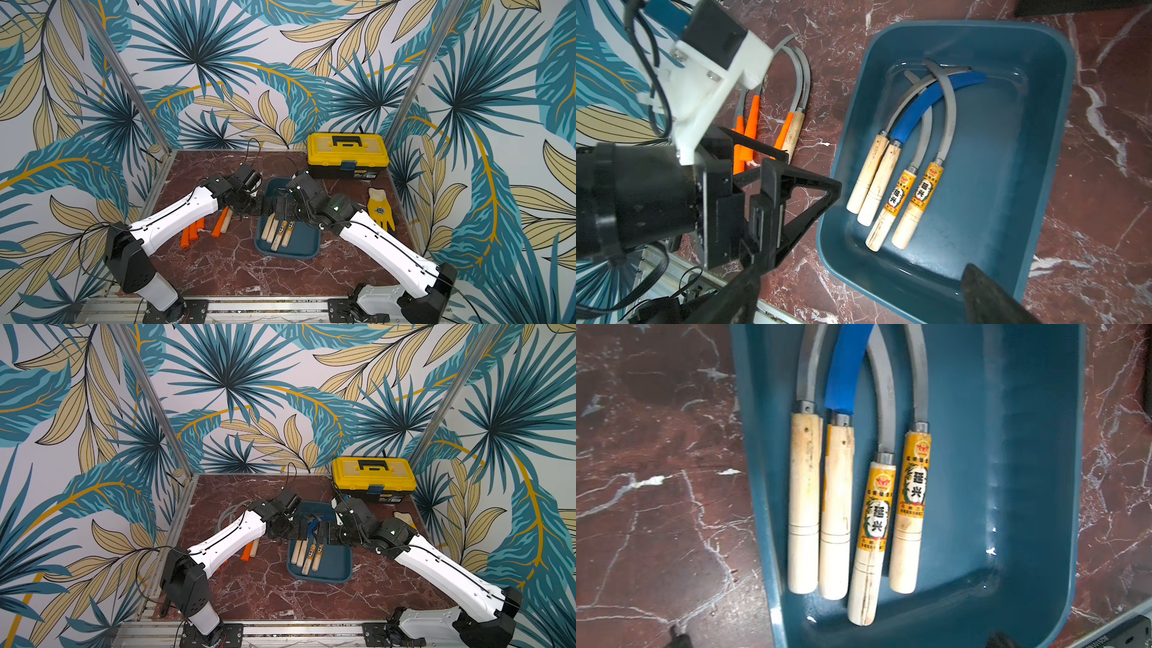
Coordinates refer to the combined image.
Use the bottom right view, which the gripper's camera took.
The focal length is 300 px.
To line the gripper up with the blue-bladed sickle at (857, 330), it should move 13 mm right and 81 mm up.
Moving straight along its axis, the tool tip reaches the level of the blue-bladed sickle at (857, 330) after 187 mm.
